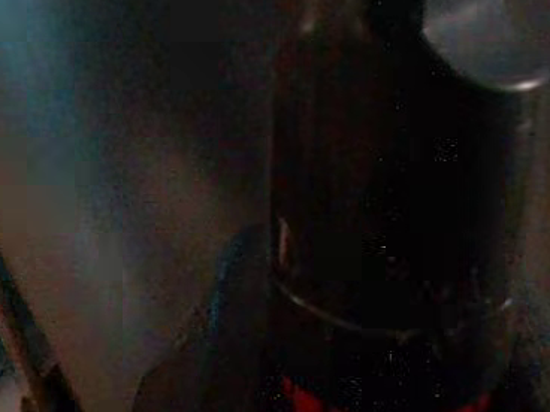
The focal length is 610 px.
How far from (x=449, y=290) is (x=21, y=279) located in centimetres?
32.1

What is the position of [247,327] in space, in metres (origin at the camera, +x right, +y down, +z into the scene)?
(-0.003, 0.013, 0.067)

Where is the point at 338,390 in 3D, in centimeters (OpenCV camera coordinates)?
(0.6, 1.7, 5.7)

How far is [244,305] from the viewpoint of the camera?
0.229ft

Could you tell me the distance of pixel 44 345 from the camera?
13.88 inches

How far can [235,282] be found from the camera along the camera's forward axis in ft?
0.240

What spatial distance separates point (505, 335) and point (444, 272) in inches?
0.46

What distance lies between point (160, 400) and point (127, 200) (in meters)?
0.284

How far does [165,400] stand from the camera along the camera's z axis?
0.061 m

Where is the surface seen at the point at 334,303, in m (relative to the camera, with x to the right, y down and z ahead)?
(0.005, 0.009, 0.054)

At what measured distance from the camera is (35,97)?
0.303 meters

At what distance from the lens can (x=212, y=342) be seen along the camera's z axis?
65mm

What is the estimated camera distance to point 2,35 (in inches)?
11.39

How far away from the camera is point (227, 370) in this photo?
0.062m

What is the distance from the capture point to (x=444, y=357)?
5.4 centimetres
